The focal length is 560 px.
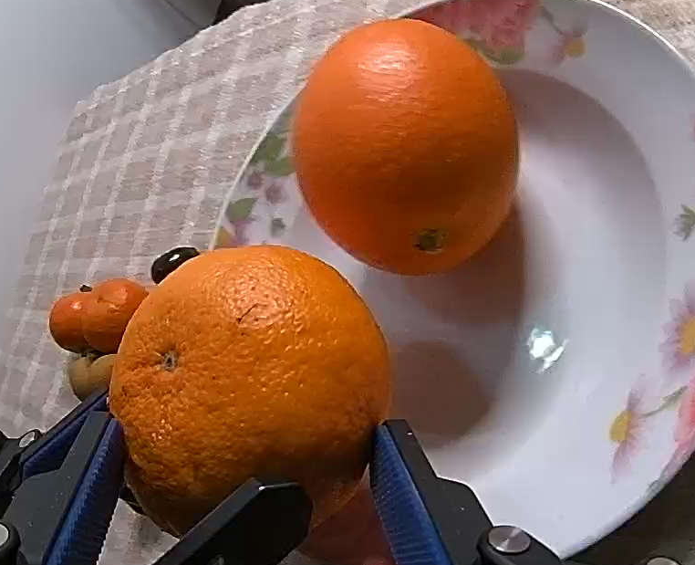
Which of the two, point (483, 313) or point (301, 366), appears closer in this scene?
point (301, 366)

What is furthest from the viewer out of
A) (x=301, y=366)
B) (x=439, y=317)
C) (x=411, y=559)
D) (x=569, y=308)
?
(x=439, y=317)

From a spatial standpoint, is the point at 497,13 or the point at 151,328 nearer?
the point at 151,328

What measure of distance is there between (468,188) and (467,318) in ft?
0.162

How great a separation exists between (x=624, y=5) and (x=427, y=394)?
153 mm

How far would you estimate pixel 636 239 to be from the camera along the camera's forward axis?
132 mm

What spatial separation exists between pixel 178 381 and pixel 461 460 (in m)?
0.081

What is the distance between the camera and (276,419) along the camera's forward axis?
10.5 centimetres

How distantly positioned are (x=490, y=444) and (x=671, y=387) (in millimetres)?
54

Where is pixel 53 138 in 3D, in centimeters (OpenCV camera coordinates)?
(-28.5, -14.5, 48.6)

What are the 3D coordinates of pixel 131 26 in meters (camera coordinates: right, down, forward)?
(-0.231, -0.291, 0.550)

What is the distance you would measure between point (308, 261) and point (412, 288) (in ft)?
0.206

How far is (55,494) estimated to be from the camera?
0.264 feet

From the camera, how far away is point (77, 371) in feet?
0.893

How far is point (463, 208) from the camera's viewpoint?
0.133 m

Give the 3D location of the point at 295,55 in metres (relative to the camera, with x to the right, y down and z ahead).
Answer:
(-0.024, -0.119, 0.278)

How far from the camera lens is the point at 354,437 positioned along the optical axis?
0.113 meters

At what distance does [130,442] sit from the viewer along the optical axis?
109 mm

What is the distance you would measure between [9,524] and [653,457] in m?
0.120

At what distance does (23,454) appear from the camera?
0.466ft

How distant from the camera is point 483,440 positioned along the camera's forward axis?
147mm

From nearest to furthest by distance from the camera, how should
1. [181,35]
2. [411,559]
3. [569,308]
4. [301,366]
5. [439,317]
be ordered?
[411,559]
[301,366]
[569,308]
[439,317]
[181,35]

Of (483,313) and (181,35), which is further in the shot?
(181,35)
